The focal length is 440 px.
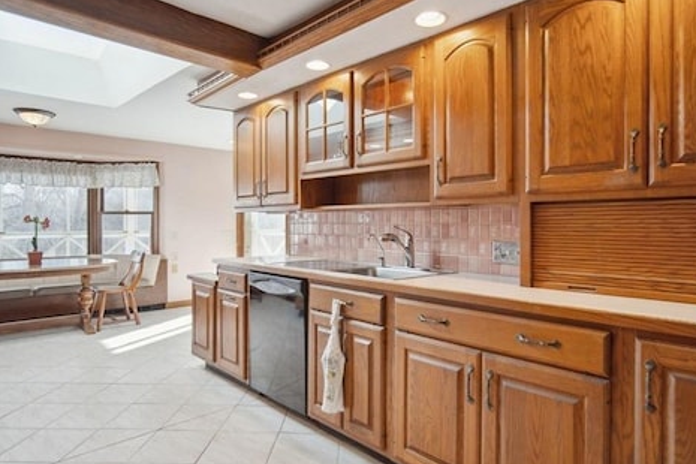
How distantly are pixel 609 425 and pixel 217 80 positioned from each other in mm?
3038

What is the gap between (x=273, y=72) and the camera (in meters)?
2.85

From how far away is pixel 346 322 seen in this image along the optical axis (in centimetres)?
223

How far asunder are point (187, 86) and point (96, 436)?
8.79 feet

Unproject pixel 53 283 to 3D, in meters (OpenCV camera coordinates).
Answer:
(-3.50, 0.62, 5.31)

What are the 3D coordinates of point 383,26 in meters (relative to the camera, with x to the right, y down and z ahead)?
(0.18, -1.00, 2.18)

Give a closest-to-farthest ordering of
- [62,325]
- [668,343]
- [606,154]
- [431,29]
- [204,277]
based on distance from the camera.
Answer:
[668,343]
[606,154]
[431,29]
[204,277]
[62,325]

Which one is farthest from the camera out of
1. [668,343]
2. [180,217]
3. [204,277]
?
[180,217]

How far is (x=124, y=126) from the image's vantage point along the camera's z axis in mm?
5130

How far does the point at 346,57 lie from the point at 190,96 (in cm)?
155

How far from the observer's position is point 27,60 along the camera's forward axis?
373 cm

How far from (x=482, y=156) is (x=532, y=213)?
339 millimetres

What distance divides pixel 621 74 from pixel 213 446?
8.35ft

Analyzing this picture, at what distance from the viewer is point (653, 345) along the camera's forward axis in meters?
1.26

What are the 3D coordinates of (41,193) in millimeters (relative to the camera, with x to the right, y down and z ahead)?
(-3898, -478, 5720)

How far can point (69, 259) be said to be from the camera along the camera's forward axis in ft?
17.5

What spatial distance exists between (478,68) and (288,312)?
166 cm

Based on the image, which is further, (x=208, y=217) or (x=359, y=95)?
(x=208, y=217)

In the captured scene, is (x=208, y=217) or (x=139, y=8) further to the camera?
(x=208, y=217)

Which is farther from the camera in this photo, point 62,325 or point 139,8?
point 62,325

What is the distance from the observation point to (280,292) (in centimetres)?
266

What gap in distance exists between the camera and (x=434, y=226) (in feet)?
8.67

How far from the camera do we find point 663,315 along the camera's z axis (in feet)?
4.16
